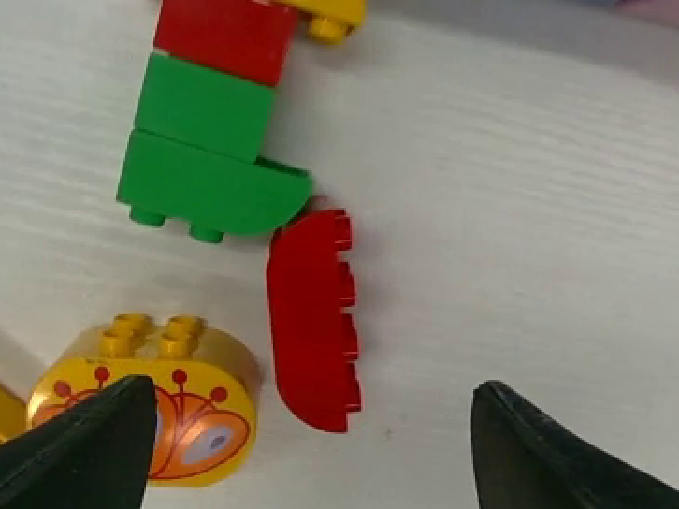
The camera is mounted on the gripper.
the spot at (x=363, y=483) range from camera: 239 mm
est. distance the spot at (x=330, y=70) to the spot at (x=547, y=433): 135 mm
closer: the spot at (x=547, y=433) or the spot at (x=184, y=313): the spot at (x=547, y=433)
